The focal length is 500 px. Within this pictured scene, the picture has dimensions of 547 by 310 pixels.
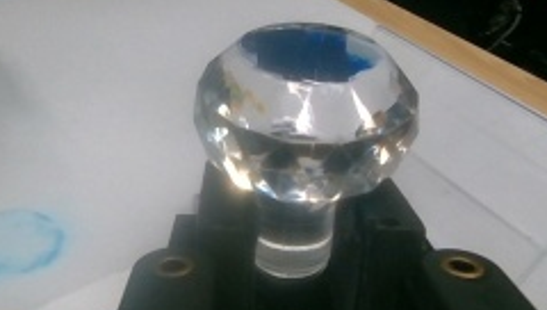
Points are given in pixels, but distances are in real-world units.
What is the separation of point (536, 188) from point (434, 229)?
0.308 ft

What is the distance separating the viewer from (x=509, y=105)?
41.9cm

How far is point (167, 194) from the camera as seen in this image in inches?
11.24

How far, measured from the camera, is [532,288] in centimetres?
26.9

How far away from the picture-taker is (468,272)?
7.3cm

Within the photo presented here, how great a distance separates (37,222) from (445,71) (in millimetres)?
356

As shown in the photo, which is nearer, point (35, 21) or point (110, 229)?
point (110, 229)

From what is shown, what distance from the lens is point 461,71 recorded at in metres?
0.455

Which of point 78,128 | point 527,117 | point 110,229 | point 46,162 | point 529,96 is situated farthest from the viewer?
point 529,96

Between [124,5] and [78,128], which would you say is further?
[124,5]

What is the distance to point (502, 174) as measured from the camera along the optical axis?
0.344 m

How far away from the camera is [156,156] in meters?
0.311

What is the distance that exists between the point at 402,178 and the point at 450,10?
1340 mm

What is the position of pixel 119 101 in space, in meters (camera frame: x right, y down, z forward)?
(-0.110, -0.038, 0.351)

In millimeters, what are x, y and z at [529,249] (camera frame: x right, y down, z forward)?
(148, 55, 292)

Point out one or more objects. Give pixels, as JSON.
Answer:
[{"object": "clear faceted knob", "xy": [306, 112]}]

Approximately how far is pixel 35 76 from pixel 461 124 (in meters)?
0.324

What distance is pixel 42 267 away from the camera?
235 mm
